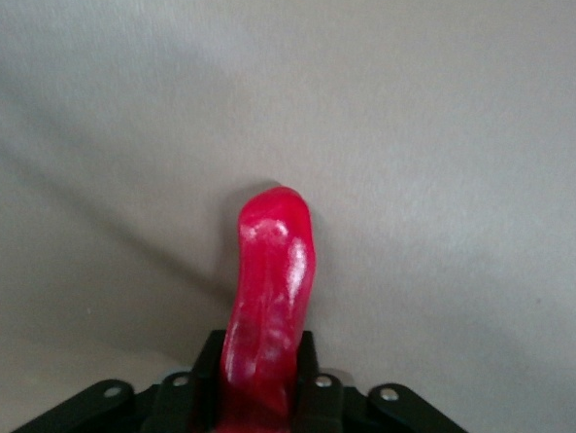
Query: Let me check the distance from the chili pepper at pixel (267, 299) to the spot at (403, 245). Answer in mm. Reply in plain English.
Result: In the real scene, the chili pepper at pixel (267, 299) and the spot at (403, 245) are separated by 62mm, point to point.
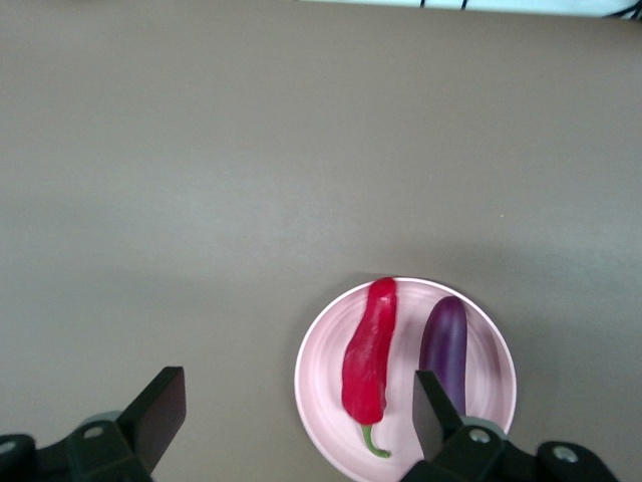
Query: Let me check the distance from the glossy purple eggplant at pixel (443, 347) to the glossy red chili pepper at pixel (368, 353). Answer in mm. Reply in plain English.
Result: In the real scene, the glossy purple eggplant at pixel (443, 347) and the glossy red chili pepper at pixel (368, 353) are separated by 66mm, point to point.
